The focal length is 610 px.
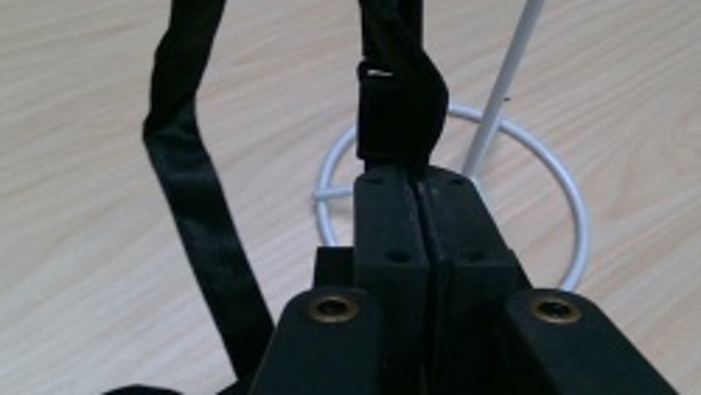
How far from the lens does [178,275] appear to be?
275 millimetres

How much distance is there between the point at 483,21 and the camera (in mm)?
401

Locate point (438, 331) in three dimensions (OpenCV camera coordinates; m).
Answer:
(0.012, 0.019, 0.085)

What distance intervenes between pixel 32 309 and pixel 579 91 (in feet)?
1.046

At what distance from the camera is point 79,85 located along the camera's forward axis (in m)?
0.332

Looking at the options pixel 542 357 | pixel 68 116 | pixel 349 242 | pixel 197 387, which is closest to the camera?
pixel 542 357

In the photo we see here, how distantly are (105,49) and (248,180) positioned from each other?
0.122 metres

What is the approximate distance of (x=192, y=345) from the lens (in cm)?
25.7

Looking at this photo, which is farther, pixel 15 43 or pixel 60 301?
pixel 15 43

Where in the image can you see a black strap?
(391, 37)

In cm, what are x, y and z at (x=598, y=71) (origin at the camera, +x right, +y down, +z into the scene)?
(15.8, -8.0, 38.5)

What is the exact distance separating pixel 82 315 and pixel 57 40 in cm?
17.3

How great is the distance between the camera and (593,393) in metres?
0.060

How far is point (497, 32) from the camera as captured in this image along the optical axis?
0.395 m

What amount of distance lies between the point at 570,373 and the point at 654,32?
42.0 cm

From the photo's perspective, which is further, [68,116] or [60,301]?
[68,116]

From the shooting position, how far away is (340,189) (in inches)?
11.93

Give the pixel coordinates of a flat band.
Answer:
(197,177)

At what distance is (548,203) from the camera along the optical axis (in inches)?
12.60
